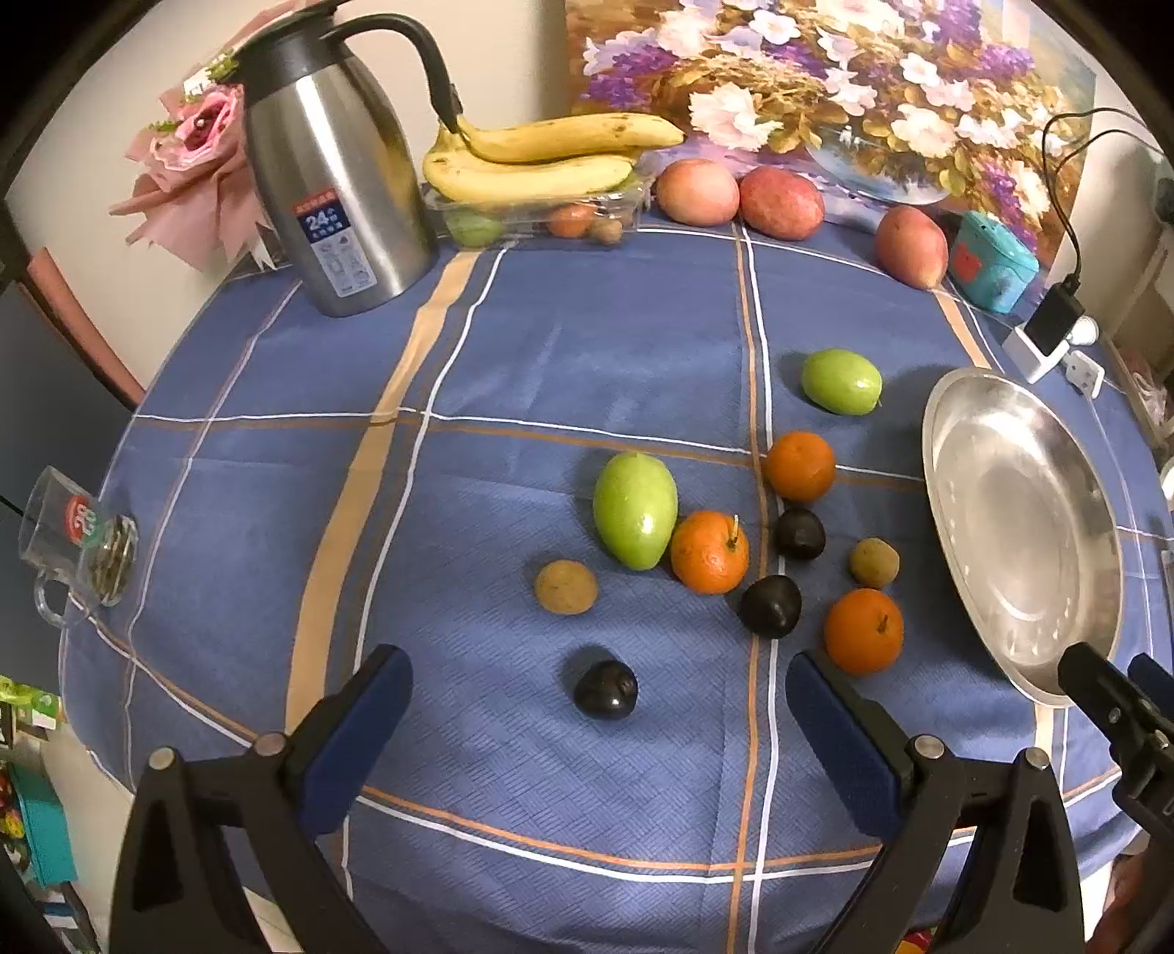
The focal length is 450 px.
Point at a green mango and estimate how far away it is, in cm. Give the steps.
Pixel: (633, 505)
Edge pixels: (635, 452), (635, 569)
Apparent size = 569 - 452 = 117 px
Actual size ≈ 5.2 cm
Distance from the camera = focal length * actual size / apparent size = 450 * 5.2 / 117 = 20.0 cm
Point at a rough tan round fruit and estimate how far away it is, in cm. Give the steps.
Pixel: (564, 588)
Edge pixels: (534, 587), (597, 587)
Apparent size = 597 - 534 = 63 px
Actual size ≈ 2.7 cm
Distance from the camera = focal length * actual size / apparent size = 450 * 2.7 / 63 = 19.3 cm
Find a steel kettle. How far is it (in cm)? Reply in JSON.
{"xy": [328, 216], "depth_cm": 22.3}
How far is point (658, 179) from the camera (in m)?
0.305
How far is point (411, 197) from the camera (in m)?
0.269
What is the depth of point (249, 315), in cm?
33.3
